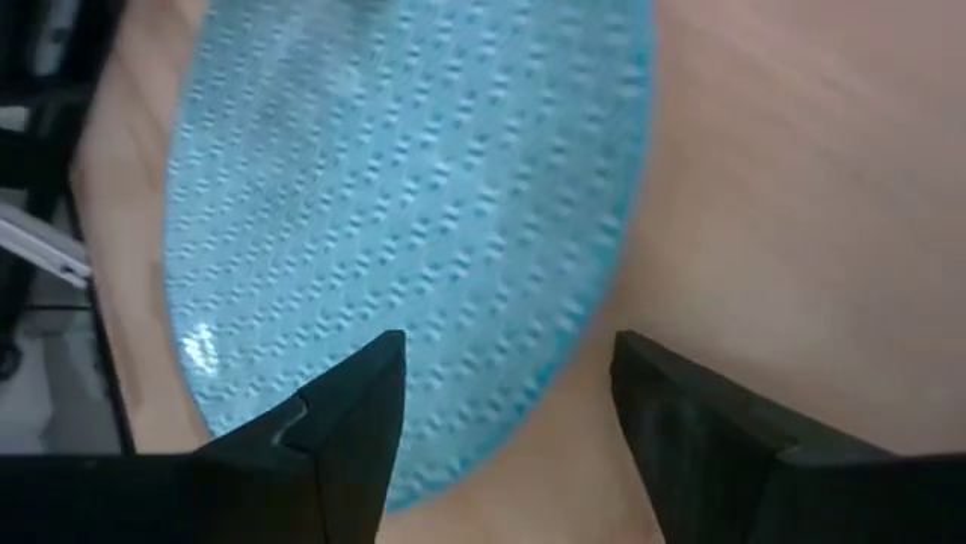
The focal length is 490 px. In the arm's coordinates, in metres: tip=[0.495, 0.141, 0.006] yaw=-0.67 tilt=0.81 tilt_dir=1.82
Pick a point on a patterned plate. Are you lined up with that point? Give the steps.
Patterned plate: at (408, 151)
Spot straight below the gripper: (555, 349)
Gap right in the image ≈ -0.049 m
Gap up in the image ≈ 0.059 m
Image right, in the arm's axes = (cos(yaw), sin(yaw)) = (cos(-0.67), sin(-0.67)) = (0.784, -0.621)
Image up, in the arm's axes = (-sin(yaw), cos(yaw)) = (0.621, 0.784)
Move = gap right × image right + gap up × image up = -0.049 × (0.784, -0.621) + 0.059 × (0.621, 0.784) = (-0.002, 0.077) m
Target = tip + move = (0.495, 0.141) + (-0.002, 0.077) = (0.493, 0.218) m
Length of the move = √((-0.002)² + 0.077²) = 0.077 m
Lined up (within 0.02 m)? 0.077 ≥ 0.02, so no
